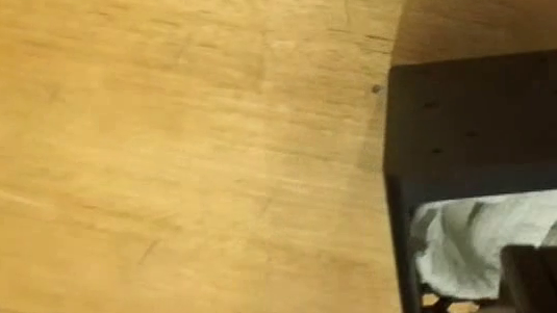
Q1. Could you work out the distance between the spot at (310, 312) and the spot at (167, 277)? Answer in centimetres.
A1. 7.7 cm

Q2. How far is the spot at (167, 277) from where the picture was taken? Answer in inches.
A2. 16.2 in

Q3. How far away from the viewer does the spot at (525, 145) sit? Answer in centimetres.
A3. 22.9 cm

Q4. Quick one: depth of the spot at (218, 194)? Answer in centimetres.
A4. 39.0 cm

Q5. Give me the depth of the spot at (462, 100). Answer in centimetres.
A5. 28.2 cm

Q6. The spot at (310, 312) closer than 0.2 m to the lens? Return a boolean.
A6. false

